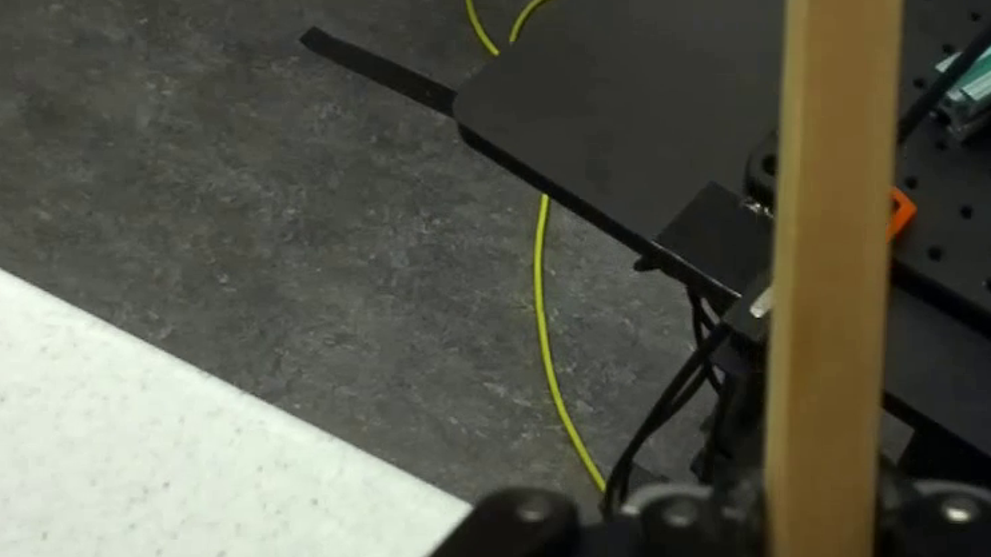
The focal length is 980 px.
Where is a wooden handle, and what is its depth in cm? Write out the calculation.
Location: (842, 362)
Edges: (774, 266), (887, 272)
Size in pixels = √((887 − 774)² + (272 − 266)²) = 113 px
Physical size ≈ 1.5 cm
Distance from the camera = focal length × physical size / size in pixels = 980 × 1.5 / 113 = 13.0 cm
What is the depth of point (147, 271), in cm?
136.0
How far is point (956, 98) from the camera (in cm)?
40.2
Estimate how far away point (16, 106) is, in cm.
151.1
